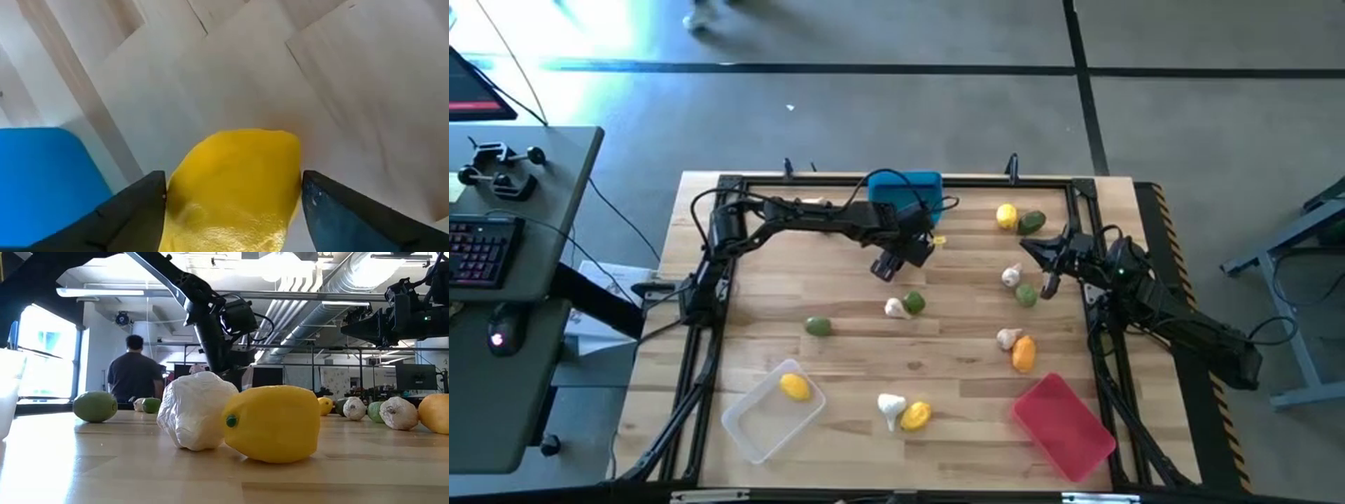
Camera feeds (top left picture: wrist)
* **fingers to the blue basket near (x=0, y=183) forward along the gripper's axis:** 0.2 inches
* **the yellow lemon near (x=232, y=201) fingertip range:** 0.6 inches
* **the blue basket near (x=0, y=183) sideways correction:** Left 3.5 inches
